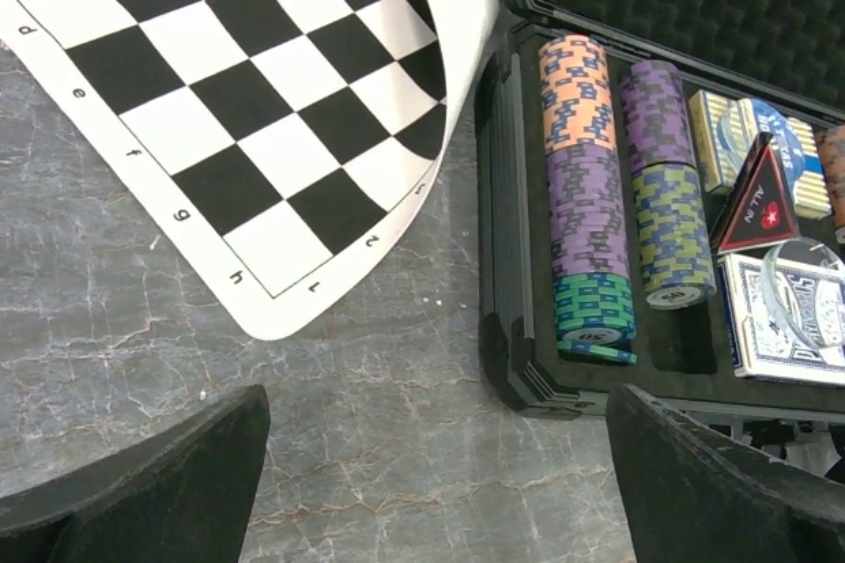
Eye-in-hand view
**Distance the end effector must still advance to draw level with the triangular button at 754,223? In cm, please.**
16.2

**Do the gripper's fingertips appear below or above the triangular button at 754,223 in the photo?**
below

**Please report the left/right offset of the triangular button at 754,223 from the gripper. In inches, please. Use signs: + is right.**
6.7

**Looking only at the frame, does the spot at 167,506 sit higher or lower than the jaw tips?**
lower

